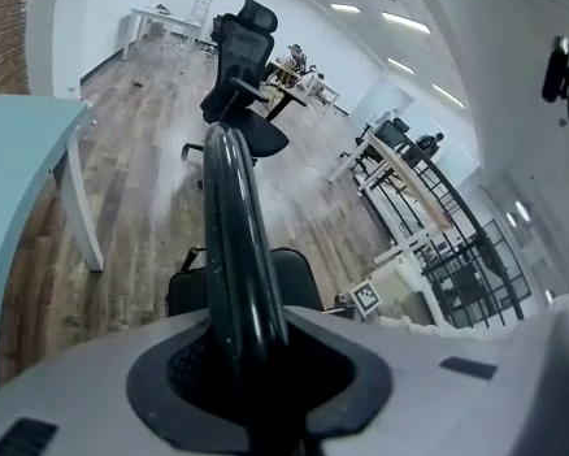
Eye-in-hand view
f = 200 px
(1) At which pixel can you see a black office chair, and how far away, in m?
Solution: (243, 73), 1.06 m
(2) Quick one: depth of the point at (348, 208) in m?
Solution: ~2.38 m
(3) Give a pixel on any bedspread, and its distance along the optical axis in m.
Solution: Not in frame
